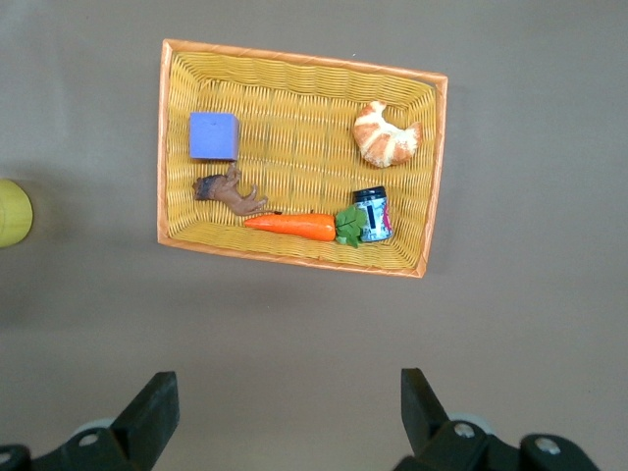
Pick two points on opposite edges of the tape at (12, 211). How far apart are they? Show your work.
Actual size ~ 9.5 cm
Edges: (17, 183), (17, 243)
Size in the image = 243 - 183 = 60 px
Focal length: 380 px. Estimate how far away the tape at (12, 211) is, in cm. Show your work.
Distance from the camera = focal length * actual size / size in the image = 380 * 9.5 / 60 = 60.2 cm
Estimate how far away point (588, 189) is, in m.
0.594
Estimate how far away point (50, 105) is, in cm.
58.4
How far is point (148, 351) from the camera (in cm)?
63.0
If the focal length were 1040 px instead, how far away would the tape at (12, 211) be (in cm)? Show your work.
Distance from the camera = focal length * actual size / size in the image = 1040 * 9.5 / 60 = 164.7 cm
